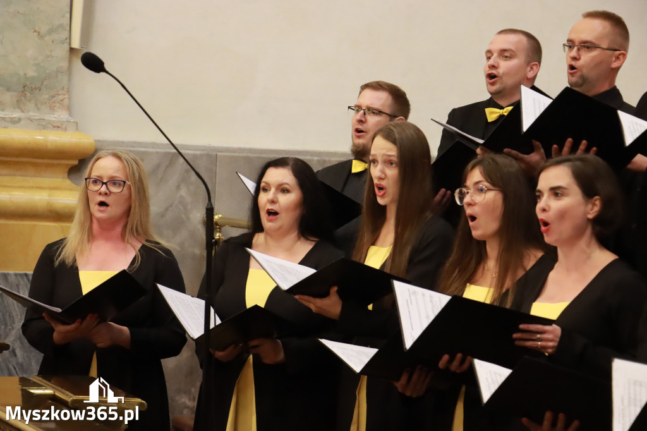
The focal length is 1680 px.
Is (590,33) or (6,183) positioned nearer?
(590,33)

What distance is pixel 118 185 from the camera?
689 centimetres

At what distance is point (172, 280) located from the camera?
6.77 meters

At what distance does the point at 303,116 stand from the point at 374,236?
363 centimetres

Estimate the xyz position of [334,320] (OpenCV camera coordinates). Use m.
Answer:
(0.04, 0.39, 6.21)

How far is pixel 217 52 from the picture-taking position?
9578mm

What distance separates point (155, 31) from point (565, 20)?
9.29 feet

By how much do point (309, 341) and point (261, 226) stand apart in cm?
95

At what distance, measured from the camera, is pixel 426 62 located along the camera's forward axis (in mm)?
10367

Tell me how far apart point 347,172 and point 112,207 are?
1376mm

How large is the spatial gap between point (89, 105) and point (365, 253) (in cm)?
331

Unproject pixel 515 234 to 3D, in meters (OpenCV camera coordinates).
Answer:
(0.61, 0.06, 5.37)

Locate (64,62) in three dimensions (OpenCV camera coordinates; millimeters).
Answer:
(-1357, -804, 8805)

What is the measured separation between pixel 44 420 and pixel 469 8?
672 centimetres

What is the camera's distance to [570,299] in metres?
4.80

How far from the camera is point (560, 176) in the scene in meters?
4.97

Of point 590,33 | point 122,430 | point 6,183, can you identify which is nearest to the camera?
point 122,430

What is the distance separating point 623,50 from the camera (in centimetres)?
664

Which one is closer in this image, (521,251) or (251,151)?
(521,251)

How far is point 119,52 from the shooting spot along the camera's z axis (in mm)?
9219

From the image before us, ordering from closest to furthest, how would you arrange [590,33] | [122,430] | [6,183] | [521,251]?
[122,430], [521,251], [590,33], [6,183]

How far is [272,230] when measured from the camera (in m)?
6.62

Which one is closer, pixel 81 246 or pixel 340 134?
pixel 81 246
